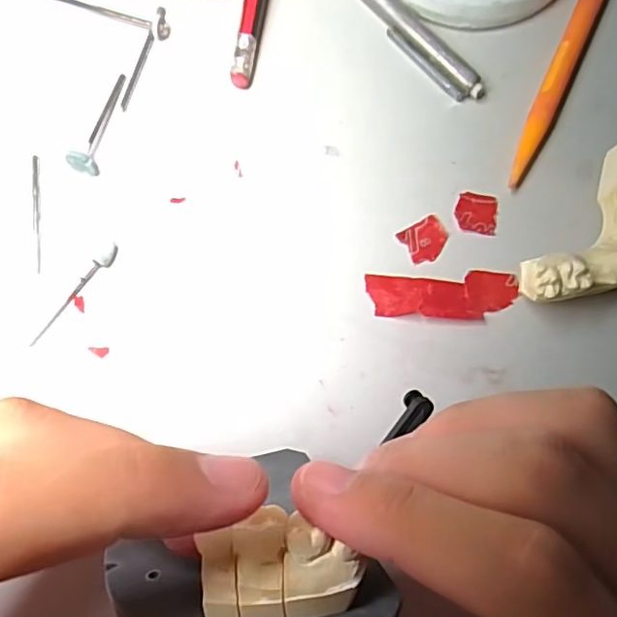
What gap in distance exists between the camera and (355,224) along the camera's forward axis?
0.221m

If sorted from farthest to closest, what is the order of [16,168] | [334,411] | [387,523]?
[16,168], [334,411], [387,523]

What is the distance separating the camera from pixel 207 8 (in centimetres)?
24.2

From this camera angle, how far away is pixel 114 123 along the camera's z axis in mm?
228

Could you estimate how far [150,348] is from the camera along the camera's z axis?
0.209 metres

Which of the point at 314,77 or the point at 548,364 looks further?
the point at 314,77

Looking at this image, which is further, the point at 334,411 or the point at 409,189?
the point at 409,189

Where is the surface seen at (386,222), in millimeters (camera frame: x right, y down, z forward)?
(30, -30, 221)

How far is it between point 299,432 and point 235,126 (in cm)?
11.8

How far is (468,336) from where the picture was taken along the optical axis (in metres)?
0.210

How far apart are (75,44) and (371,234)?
13.1 centimetres

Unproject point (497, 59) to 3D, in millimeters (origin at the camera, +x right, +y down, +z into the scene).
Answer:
(76, -96, 240)

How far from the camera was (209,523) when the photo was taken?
9.3 centimetres

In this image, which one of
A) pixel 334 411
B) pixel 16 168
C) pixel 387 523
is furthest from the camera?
pixel 16 168

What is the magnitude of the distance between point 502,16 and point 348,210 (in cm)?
9.8

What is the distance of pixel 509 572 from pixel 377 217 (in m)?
0.153

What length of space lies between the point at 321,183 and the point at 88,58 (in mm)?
97

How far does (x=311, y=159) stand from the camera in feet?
0.751

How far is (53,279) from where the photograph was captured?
0.212 metres

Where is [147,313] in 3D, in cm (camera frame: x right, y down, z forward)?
(-5.7, 0.4, 21.3)

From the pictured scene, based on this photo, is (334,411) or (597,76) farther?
(597,76)

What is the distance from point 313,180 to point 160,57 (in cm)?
7.4

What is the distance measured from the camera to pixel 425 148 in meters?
0.230
